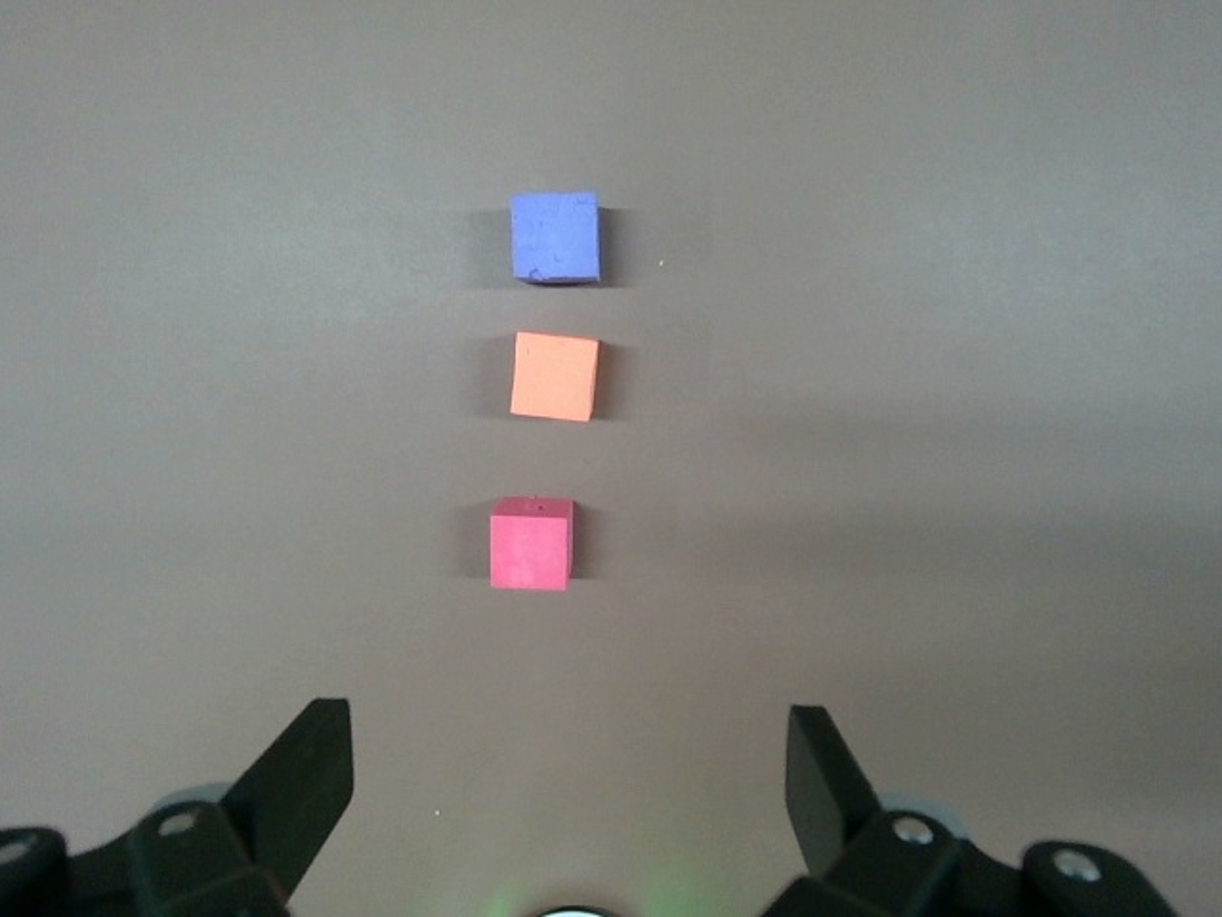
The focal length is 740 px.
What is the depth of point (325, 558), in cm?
63.9
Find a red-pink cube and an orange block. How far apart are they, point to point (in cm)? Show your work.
Red-pink cube: at (529, 545), depth ≈ 57.4 cm
Orange block: at (556, 375), depth ≈ 54.8 cm
Difference in the image plane ≈ 13.0 cm
Depth difference = 57.4 - 54.8 = 2.6 cm
Straight-line distance = √(difference in the image plane² + depth difference²) = √(13.0² + 2.6²) = 13.3 cm
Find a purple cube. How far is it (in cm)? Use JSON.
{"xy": [556, 237], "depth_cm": 53.4}
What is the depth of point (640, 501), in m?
0.624
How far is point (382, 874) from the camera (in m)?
0.695
